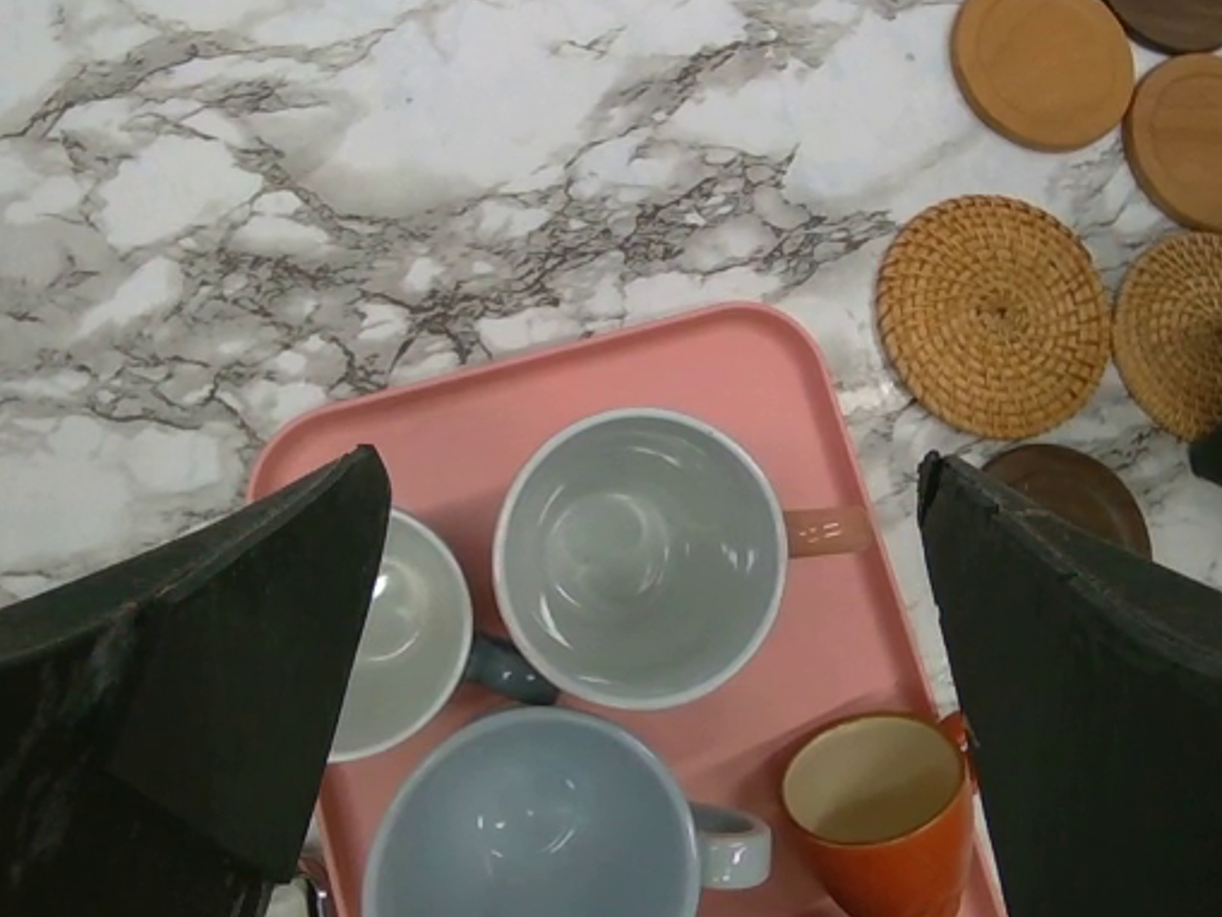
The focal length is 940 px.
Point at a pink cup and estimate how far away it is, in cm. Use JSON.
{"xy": [647, 558], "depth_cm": 31.7}
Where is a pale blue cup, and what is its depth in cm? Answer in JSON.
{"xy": [529, 829], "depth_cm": 29.6}
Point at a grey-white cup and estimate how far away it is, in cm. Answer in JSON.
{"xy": [406, 637], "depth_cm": 29.9}
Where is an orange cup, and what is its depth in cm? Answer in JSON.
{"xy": [877, 807], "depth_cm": 32.1}
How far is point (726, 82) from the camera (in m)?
0.407
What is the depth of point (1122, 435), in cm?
40.6
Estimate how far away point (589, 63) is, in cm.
39.7
